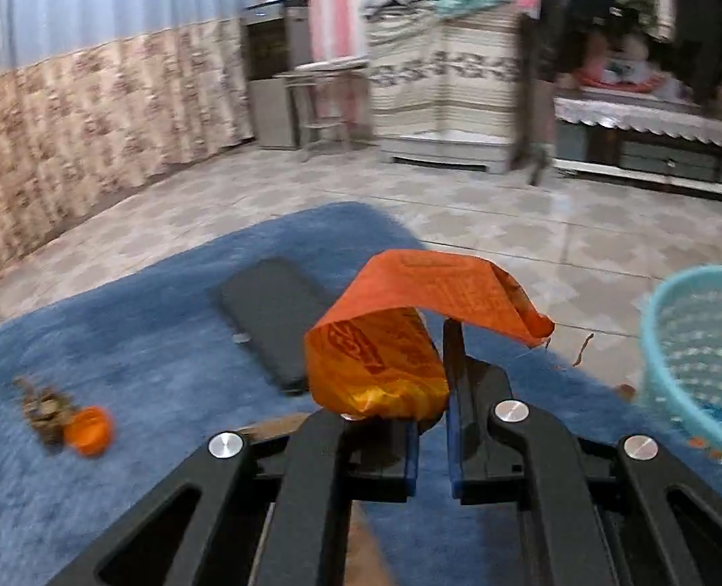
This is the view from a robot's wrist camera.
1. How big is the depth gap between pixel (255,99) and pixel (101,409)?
2.35m
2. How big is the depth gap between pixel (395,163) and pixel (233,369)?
1.89m
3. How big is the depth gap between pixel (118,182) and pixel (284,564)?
2.14m
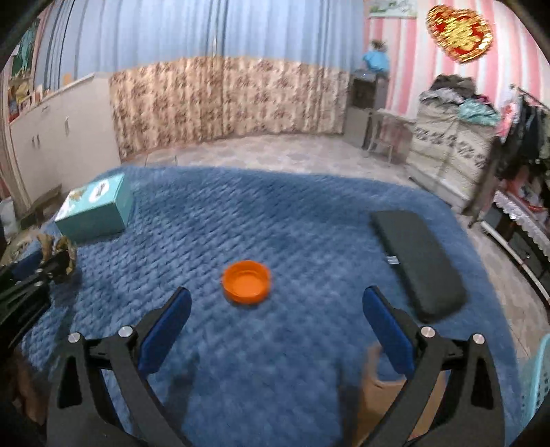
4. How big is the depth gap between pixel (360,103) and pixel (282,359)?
2.05m
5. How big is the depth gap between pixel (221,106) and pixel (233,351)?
1.77m
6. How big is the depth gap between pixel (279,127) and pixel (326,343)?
2.23m
